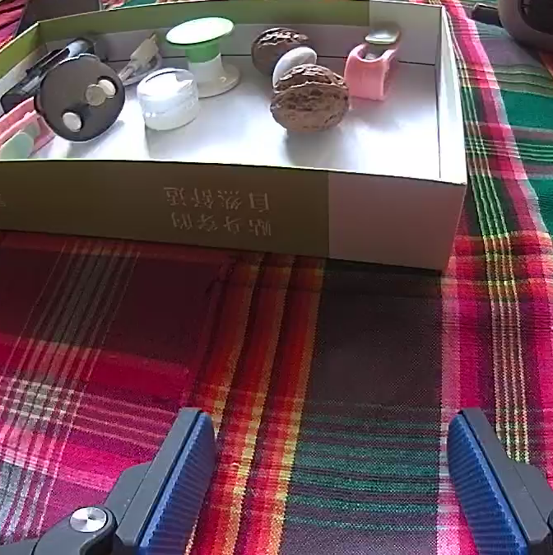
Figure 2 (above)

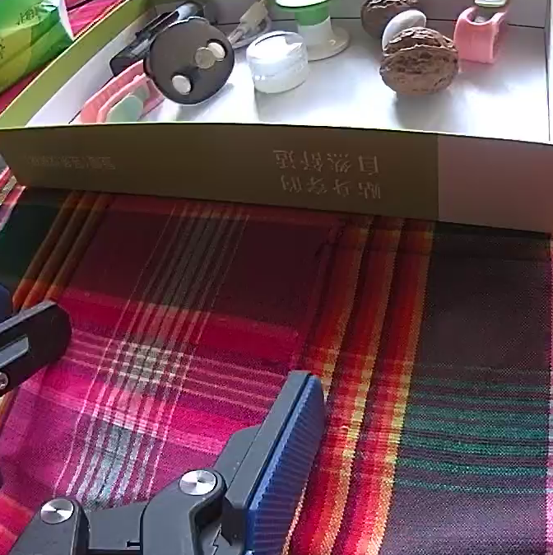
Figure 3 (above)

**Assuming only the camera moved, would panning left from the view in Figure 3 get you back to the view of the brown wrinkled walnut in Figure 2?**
no

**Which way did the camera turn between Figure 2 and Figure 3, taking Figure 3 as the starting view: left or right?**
right

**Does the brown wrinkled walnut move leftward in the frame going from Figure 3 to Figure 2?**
yes

